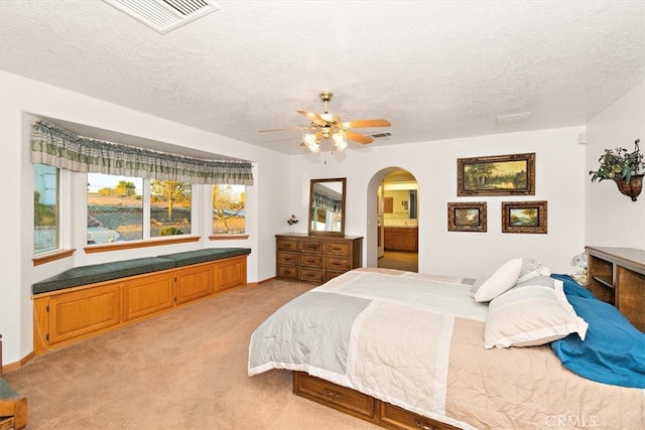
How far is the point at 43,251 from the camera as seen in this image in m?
3.12

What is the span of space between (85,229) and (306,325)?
3.45 meters

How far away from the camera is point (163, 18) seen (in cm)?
173

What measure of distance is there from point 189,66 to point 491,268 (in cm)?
312

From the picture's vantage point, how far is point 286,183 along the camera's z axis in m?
6.06

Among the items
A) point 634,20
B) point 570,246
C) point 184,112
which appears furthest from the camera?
point 570,246

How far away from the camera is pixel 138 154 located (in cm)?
395

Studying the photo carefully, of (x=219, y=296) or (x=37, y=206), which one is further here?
(x=219, y=296)

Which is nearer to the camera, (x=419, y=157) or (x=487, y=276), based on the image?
(x=487, y=276)

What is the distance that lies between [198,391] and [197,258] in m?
2.37

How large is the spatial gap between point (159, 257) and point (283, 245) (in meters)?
2.19

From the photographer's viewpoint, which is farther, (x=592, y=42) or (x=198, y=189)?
(x=198, y=189)

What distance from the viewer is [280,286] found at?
5117mm

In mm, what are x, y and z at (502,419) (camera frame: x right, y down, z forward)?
(921, 1047, 1433)

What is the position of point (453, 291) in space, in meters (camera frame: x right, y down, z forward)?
(1.18, 0.69, 2.54)

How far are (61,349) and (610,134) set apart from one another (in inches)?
247

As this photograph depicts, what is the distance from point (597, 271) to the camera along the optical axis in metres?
2.65

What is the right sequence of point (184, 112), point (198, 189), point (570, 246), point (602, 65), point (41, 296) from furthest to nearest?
point (198, 189) > point (570, 246) > point (184, 112) > point (41, 296) > point (602, 65)

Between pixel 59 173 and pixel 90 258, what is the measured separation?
1113mm

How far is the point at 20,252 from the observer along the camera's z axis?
2.53m

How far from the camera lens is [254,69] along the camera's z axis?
7.77 ft

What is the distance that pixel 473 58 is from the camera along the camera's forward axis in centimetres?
218

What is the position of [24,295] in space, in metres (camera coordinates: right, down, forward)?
(-2.74, 0.74, 2.58)
